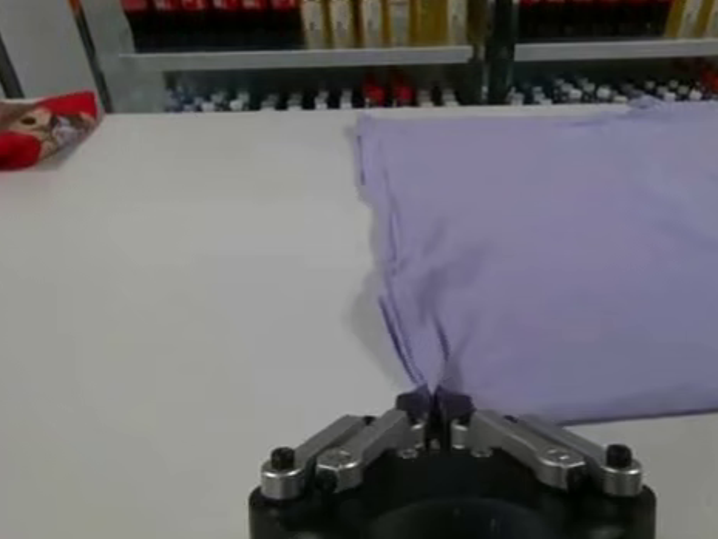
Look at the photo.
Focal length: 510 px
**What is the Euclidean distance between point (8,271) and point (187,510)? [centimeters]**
25.1 cm

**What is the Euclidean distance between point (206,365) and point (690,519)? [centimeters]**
23.8 cm

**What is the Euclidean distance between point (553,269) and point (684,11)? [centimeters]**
135.1 cm

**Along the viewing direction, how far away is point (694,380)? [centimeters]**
24.6 cm

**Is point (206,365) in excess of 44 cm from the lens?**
no

